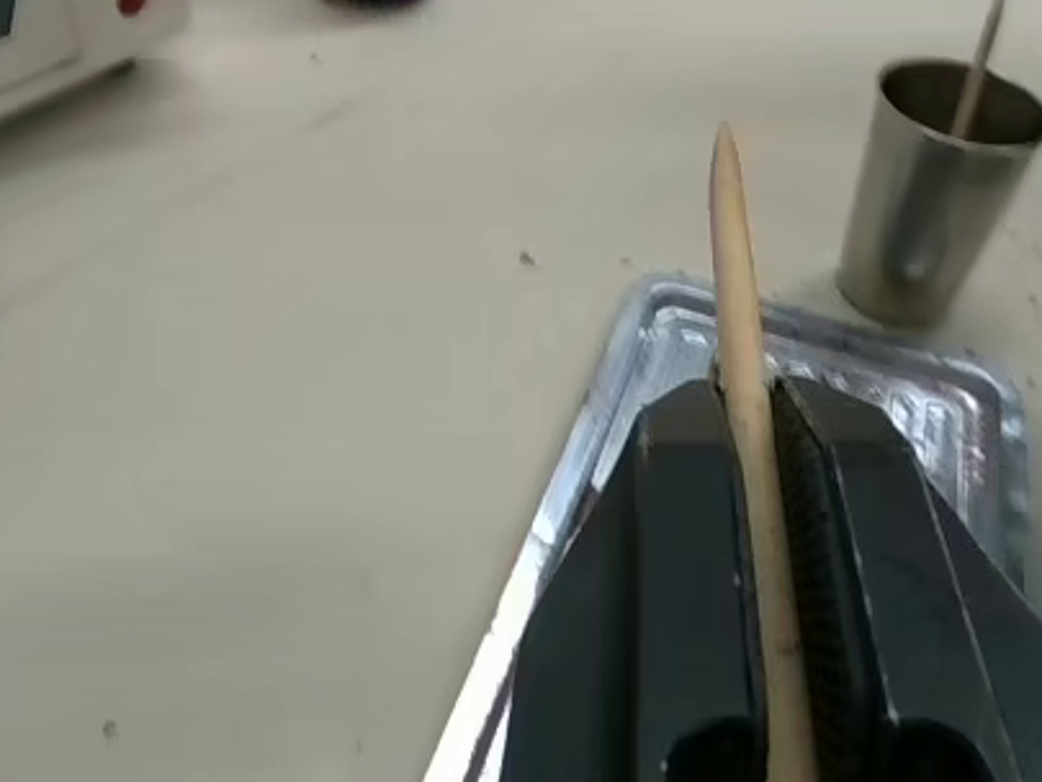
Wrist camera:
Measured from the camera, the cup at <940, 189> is 34.8 cm away.
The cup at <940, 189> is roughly 5.2 cm across.
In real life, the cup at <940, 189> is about 9.8 cm long.
